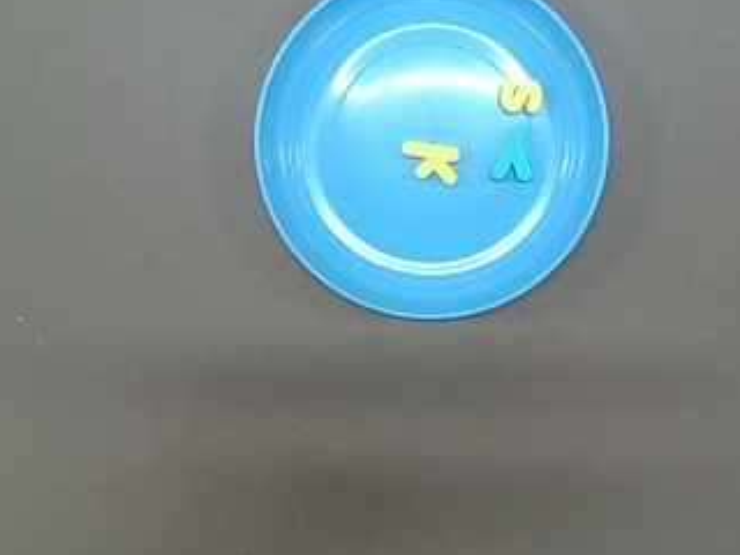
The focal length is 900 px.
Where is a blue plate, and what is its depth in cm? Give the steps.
Position in the image: (433, 126)
Endpoints: (255, 141), (607, 141)
Apparent size = 607 − 255 = 352 px
True size ≈ 19.6 cm
Distance from the camera = focal length × true size ÷ apparent size = 900 × 19.6 ÷ 352 = 50.1 cm
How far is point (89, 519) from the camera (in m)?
0.56
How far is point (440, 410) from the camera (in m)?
0.54
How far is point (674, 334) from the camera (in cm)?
53.1
